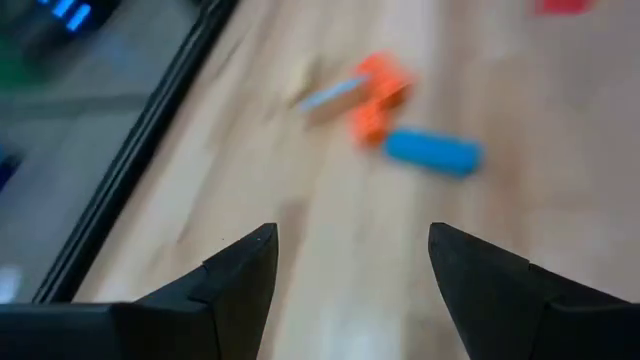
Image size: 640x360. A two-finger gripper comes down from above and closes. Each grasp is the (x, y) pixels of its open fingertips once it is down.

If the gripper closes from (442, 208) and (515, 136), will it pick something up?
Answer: No

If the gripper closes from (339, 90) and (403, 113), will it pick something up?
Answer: Yes

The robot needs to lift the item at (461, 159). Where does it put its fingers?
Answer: [[347, 136], [418, 86]]

